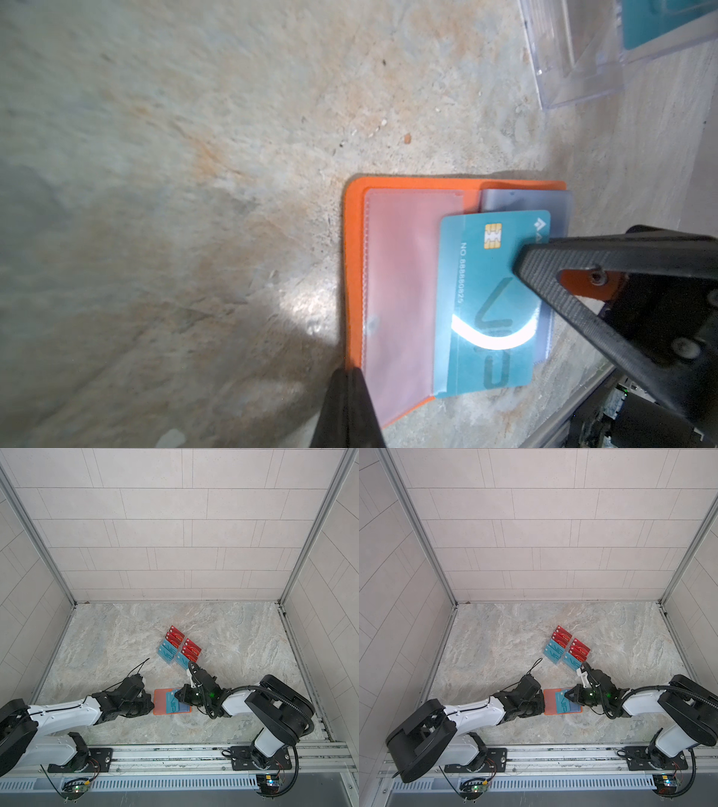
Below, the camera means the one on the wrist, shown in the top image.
Shift needed to aim at the card at column 489, row 303, excluding any forward motion? In centimetres, please. Digits only. Positive means right and down.
[+7.0, -0.9]
Distance of the card at column 489, row 303 from the lens? In centimetres, please. Digits only.
11.9
